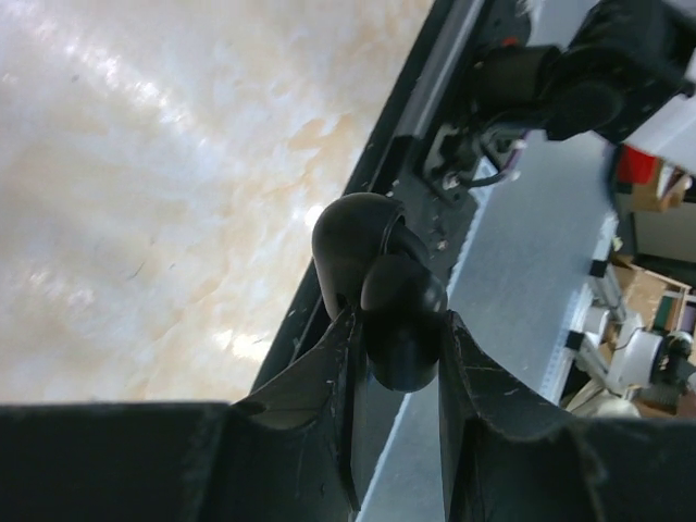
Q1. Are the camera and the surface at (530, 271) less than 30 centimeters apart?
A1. no

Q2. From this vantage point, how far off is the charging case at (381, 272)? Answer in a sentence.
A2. Its depth is about 12.0 centimeters.

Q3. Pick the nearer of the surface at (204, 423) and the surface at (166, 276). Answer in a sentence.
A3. It's the surface at (204, 423).

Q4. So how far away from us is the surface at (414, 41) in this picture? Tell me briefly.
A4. 32.5 centimeters from the camera.

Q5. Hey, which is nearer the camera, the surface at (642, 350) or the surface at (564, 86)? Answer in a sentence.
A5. The surface at (564, 86) sits closer.

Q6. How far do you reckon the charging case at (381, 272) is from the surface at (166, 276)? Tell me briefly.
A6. About 14.5 centimeters apart.

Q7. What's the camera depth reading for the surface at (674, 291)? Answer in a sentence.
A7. It's 288.5 centimeters away.

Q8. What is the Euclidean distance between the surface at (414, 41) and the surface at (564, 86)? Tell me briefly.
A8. Straight line: 10.8 centimeters.

